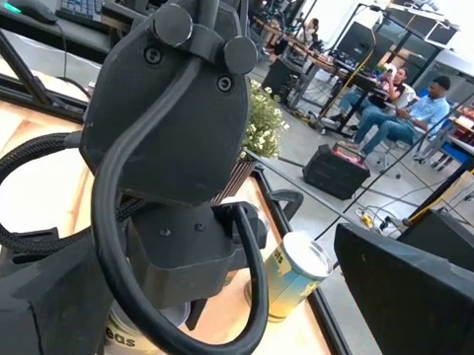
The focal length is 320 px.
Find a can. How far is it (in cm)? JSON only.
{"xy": [298, 264], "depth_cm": 36.1}
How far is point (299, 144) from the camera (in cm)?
389.2
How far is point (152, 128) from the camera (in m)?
0.105
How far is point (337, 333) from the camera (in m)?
0.475
